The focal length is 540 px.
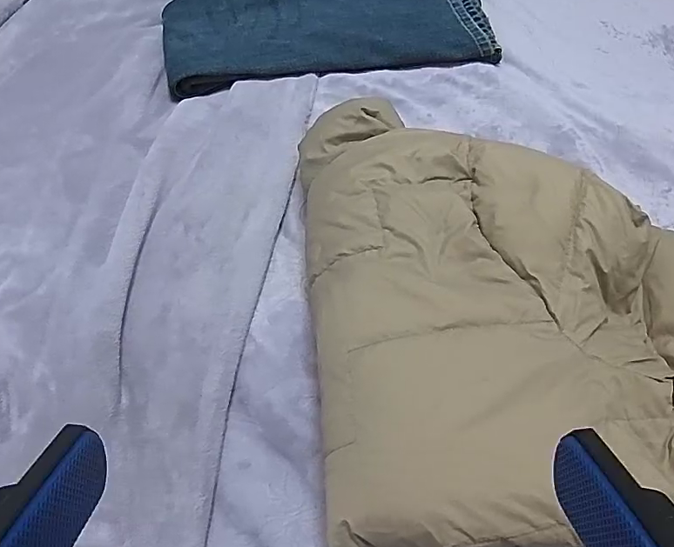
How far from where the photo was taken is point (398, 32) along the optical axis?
0.676 m

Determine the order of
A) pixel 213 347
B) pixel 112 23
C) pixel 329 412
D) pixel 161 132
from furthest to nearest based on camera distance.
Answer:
pixel 112 23 > pixel 161 132 > pixel 213 347 > pixel 329 412

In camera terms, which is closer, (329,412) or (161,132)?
(329,412)

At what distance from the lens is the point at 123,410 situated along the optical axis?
1.294 ft

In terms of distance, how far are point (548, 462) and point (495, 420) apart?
0.128 ft

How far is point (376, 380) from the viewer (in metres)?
0.320

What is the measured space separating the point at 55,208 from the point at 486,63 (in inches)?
22.17

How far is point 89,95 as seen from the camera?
61.7cm

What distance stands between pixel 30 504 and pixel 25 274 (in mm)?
461

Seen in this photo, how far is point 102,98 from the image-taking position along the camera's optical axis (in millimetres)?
611

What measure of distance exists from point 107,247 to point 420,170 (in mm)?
294

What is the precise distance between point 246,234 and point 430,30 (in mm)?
401

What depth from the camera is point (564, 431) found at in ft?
0.917

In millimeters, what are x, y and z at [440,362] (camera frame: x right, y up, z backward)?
(61, -52, -315)

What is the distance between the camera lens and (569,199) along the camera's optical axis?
13.69 inches

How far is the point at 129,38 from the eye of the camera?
68.5 cm

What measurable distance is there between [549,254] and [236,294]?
10.15 inches

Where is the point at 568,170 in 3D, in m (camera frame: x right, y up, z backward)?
(0.165, 0.073, -0.359)

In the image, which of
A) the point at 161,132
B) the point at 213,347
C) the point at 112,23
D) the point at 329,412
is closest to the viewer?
the point at 329,412

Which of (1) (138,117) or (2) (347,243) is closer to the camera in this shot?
(2) (347,243)

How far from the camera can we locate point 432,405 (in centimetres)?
30.1

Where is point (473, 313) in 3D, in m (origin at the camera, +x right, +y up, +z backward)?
(0.084, -0.025, -0.329)

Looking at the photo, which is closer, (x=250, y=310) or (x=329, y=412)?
(x=329, y=412)
